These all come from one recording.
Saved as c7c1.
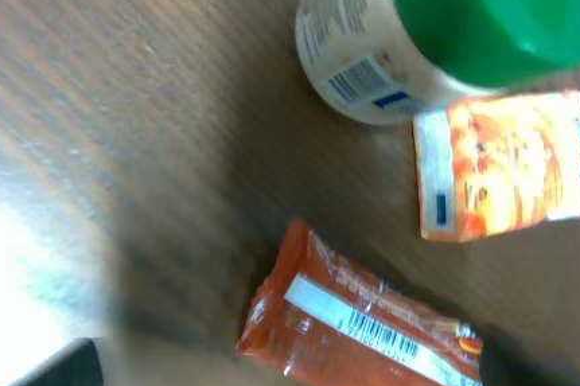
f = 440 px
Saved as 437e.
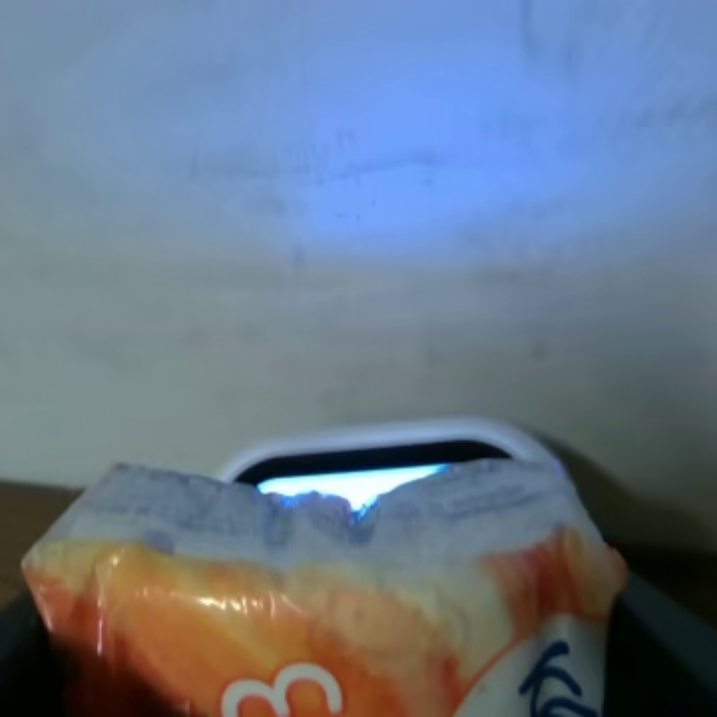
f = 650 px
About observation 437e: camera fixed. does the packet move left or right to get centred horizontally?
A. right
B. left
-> A.
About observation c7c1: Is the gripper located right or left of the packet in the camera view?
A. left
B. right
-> A.
